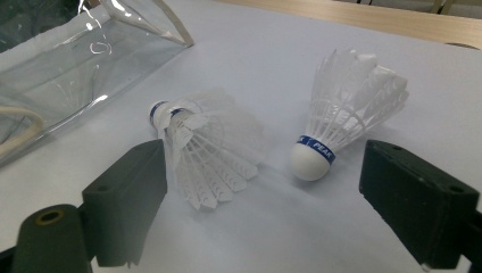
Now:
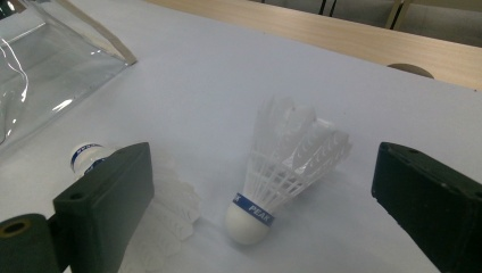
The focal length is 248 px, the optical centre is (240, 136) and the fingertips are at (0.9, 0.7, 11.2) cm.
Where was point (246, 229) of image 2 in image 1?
[310, 163]
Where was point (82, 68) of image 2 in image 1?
[146, 51]
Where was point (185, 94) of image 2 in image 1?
[240, 68]
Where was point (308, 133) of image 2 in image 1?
[369, 78]
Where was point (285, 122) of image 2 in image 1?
[347, 69]
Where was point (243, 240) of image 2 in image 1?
[306, 176]
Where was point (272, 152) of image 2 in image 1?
[334, 96]
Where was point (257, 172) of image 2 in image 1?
[319, 116]
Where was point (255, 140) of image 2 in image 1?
[316, 90]
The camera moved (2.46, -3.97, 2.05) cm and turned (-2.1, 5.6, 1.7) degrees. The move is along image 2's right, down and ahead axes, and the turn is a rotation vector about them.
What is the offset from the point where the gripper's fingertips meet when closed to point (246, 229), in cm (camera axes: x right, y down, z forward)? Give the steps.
In image 1: (310, 163)
Lens distortion: small
Without the rotation = (310, 163) rotated by (2.1, -5.6, -1.7) degrees = (285, 152)
Disparity in y = 152 - 229 = -77 px
Pixels from centre = 152 - 136 = 16 px
Depth = (focal length * move down - pixels from centre * move ahead) / disparity = (248 * (-3.97) - 16 * 2.05) / (-77) = (-984.56 - 32.8) / (-77) = -1017.36 / (-77) = 13.2 cm
Right of the camera = (x - centre x) * depth / focal length = (246 - 240) * 13.2 / 248 = 0.3 cm
Down from the camera = (y - centre y) * depth / focal length = (229 - 136) * 13.2 / 248 = 4.9 cm
From the fingertips = (right, down, depth) - fingertips = (0.3, 4.9, 13.2) - (0.9, 0.7, 11.2) = (-0.6, 4.2, 2.0) cm
Between the fingers? no
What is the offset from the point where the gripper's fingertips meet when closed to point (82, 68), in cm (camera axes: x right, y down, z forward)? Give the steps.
In image 1: (146, 51)
Lens distortion: small
Without the rotation = (146, 51) rotated by (2.1, -5.6, -1.7) degrees = (113, 40)
Disparity in x = 113 - 82 = 31 px
Pixels from centre = 113 - 240 = -127 px
Depth = (focal length * move right - pixels from centre * move ahead) / disparity = (248 * 2.46 - (-127) * 2.05) / 31 = (610.08 - (-260.35)) / 31 = 870.43 / 31 = 28.1 cm
Right of the camera: about -18.1 cm
Down from the camera: about -7.7 cm
From the fingertips = (right, down, depth) - fingertips = (-18.1, -7.7, 28.1) - (0.9, 0.7, 11.2) = (-19.0, -8.4, 16.9) cm
Between the fingers? no
